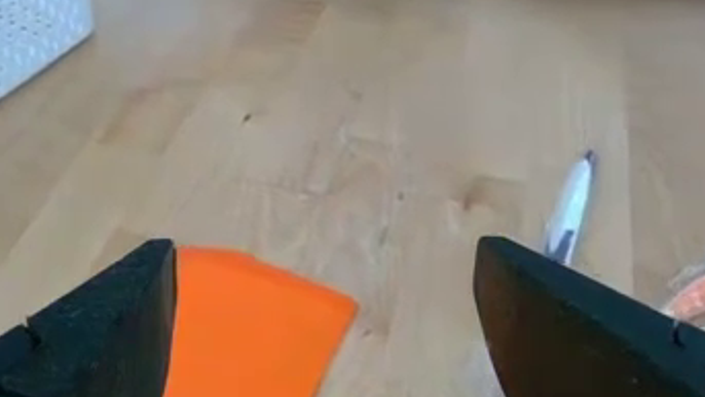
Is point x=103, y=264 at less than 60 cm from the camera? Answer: yes
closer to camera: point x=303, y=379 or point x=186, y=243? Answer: point x=303, y=379
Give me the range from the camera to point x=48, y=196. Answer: 33.4 cm
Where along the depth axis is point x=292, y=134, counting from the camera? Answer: 36.4 cm
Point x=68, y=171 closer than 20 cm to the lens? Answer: no
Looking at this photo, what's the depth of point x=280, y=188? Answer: 33.8 cm
